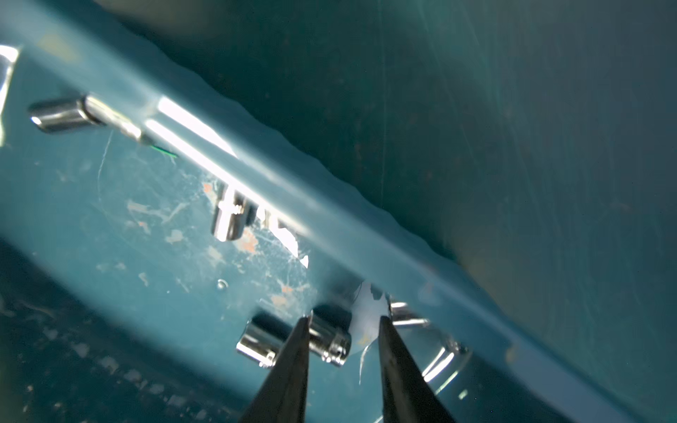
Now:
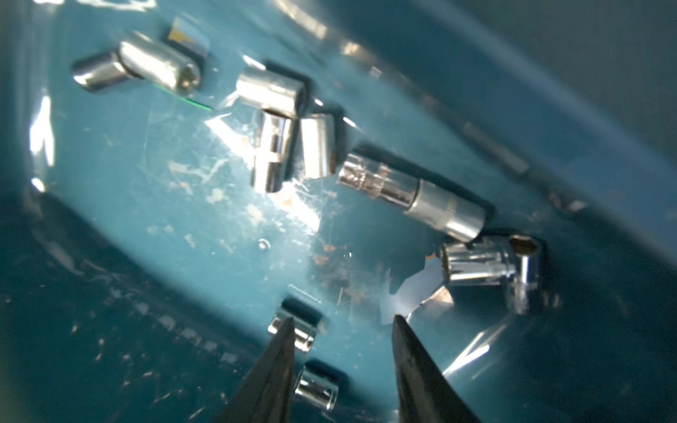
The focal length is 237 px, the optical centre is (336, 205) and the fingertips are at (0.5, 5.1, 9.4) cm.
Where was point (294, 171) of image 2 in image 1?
[255, 218]
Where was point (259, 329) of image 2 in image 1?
[213, 368]
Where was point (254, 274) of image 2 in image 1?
[210, 313]
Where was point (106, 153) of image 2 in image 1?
[57, 188]
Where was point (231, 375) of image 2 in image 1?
[177, 420]
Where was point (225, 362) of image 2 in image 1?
[171, 406]
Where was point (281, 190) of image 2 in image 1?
[242, 235]
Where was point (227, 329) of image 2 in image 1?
[177, 369]
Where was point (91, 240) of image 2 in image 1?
[28, 276]
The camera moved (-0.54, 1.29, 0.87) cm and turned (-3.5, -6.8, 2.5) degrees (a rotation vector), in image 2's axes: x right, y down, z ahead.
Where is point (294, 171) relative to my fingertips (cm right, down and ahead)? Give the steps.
Same point in image 1: (255, 218)
Lens distortion: small, but non-square pixels can throw off triangulation
Depth ≈ 9.3 cm
Right of the camera = (x - centre x) · depth / focal length = (294 - 336) · 9.3 / 237 = -1.6 cm
Down from the camera = (y - centre y) · depth / focal length = (171 - 205) · 9.3 / 237 = -1.3 cm
Offset = (right, down, depth) - fingertips = (-1.6, -1.3, 9.3) - (0.5, 5.1, 9.4) = (-2.1, -6.4, -0.1) cm
Between the fingers? no
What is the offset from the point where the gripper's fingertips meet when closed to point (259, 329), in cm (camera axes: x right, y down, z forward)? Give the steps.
Same point in image 1: (213, 368)
Lens distortion: small
With the camera's turn undone = (213, 368) rotated by (3.5, 6.8, -2.5) degrees = (257, 344)
Parallax in y = 344 - 329 = 15 px
Pixels from centre = 344 - 205 = 139 px
Depth = (focal length · move down - pixels from centre · move ahead) / parallax = (237 · 1.29 - 139 · 0.87) / 15 = (305.73 - 120.93) / 15 = 184.8 / 15 = 12.3 cm
Right of the camera ≈ -4.0 cm
Down from the camera ≈ 6.0 cm
Offset = (right, down, depth) - fingertips = (-4.0, 6.0, 12.3) - (0.5, 5.1, 9.4) = (-4.5, 0.9, 2.9) cm
Between the fingers? no
